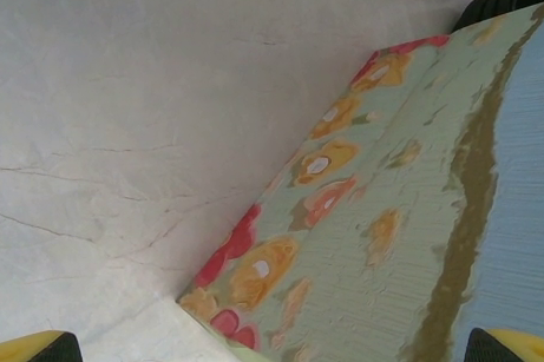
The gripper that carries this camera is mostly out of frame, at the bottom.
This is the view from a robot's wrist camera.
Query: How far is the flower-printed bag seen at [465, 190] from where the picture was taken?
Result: 6.3 inches.
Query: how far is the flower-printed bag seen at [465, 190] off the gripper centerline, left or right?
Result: Right 2.7 inches.
